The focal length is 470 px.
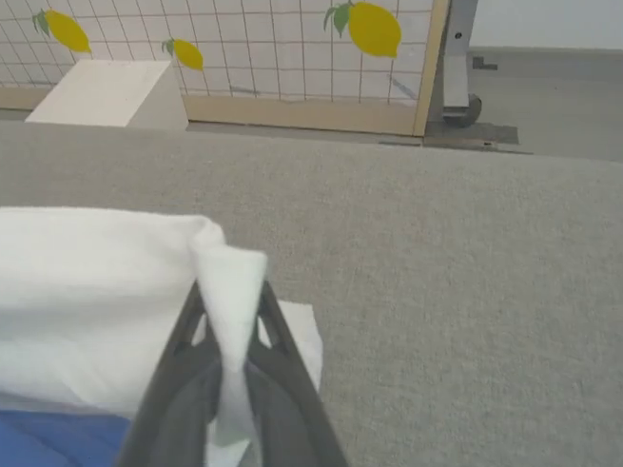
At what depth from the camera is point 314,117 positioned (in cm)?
92.3

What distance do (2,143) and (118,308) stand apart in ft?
1.239

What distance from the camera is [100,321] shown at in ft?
0.381

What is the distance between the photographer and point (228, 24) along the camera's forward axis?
80.9cm

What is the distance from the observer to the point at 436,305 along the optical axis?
259mm

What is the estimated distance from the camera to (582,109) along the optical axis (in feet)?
3.066

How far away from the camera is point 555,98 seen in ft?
3.156

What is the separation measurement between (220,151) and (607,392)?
276 millimetres

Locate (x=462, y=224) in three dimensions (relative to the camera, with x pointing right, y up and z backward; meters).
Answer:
(0.087, 0.005, -0.299)

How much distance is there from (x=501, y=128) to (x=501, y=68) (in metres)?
0.184

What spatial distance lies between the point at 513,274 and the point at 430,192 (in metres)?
0.073

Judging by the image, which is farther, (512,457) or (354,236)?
(354,236)

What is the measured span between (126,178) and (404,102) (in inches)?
24.73

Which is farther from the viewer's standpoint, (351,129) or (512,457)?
(351,129)

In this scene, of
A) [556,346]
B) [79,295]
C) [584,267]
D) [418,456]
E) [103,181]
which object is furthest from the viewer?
[103,181]

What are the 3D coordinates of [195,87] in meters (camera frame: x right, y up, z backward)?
(-0.232, 0.295, -0.925)

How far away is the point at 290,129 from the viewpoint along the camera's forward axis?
37.44 inches

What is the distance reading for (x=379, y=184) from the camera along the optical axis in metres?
0.326

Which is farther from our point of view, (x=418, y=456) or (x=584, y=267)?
(x=584, y=267)

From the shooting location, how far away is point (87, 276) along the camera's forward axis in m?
0.109

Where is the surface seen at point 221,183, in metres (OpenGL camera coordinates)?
(-0.064, 0.037, -0.333)

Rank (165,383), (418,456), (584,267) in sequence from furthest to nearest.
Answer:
(584,267)
(418,456)
(165,383)

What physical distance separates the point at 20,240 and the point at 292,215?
206 mm
